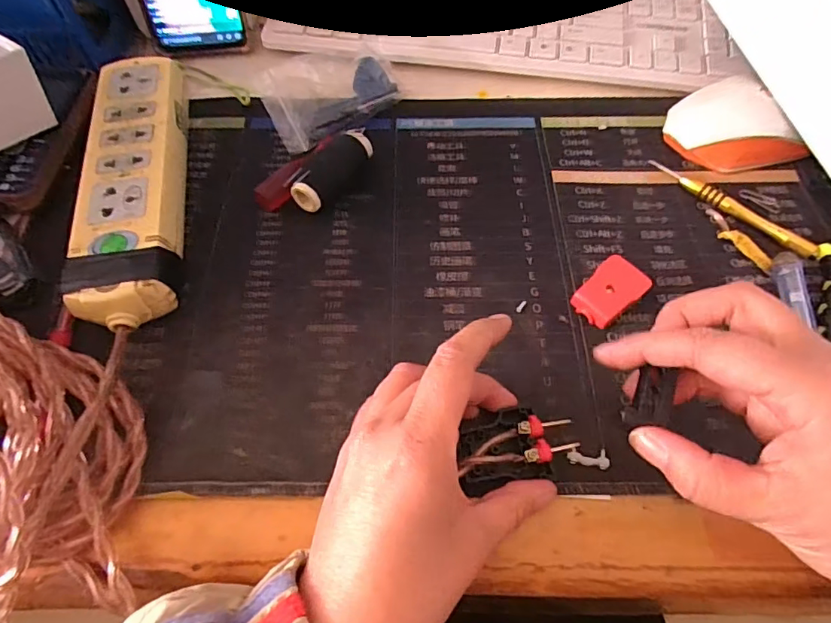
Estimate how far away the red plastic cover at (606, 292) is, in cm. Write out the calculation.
Edges: (635, 265), (584, 317)
Actual span ≈ 4.3 cm
Span in the image = √((635 − 584)² + (317 − 265)²) = 73 px
Focal length ≈ 500 px
Distance = focal length × actual span / span in the image = 500 × 4.3 / 73 = 29.5 cm
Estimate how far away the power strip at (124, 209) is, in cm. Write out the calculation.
Edges: (143, 56), (114, 329)
Actual span ≈ 17.9 cm
Span in the image = √((143 − 114)² + (329 − 56)²) = 275 px
Distance = focal length × actual span / span in the image = 500 × 17.9 / 275 = 32.5 cm
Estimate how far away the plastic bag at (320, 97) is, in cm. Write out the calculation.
Edges: (272, 122), (388, 64)
Actual span ≈ 9.7 cm
Span in the image = √((388 − 272)² + (122 − 64)²) = 130 px
Distance = focal length × actual span / span in the image = 500 × 9.7 / 130 = 37.3 cm
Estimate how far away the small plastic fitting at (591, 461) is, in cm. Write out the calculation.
Edges: (567, 459), (610, 459)
Actual span ≈ 2.2 cm
Span in the image = 610 − 567 = 43 px
Distance = focal length × actual span / span in the image = 500 × 2.2 / 43 = 25.6 cm
